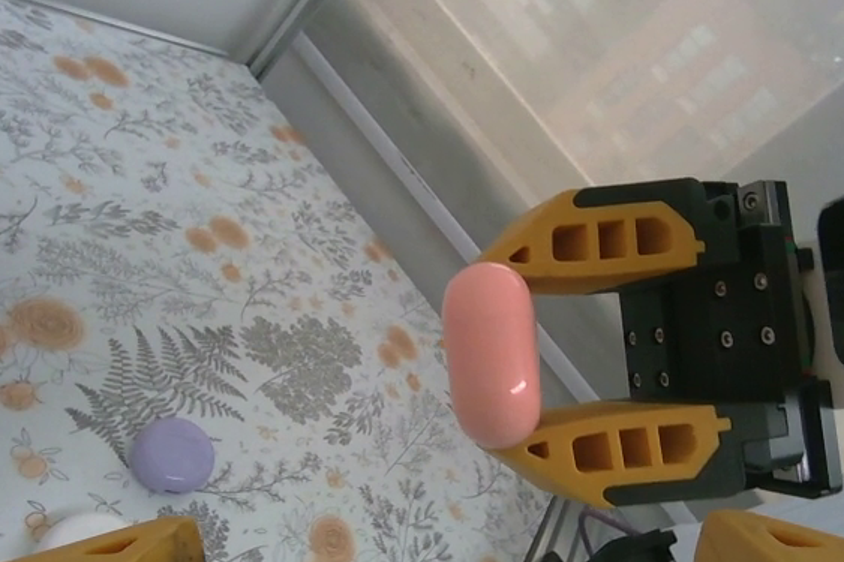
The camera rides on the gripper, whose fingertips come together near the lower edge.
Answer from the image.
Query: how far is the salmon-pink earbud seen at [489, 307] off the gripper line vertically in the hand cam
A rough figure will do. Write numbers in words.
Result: Two centimetres up
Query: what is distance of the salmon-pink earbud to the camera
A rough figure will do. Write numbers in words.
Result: Thirteen centimetres
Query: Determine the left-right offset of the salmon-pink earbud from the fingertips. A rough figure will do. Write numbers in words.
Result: One centimetre to the right
